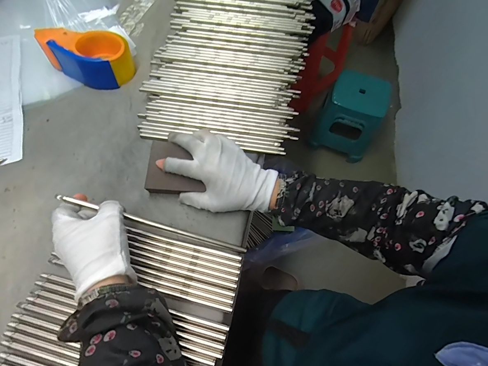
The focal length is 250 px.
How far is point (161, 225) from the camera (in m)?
0.299
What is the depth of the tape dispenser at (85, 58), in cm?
43.3
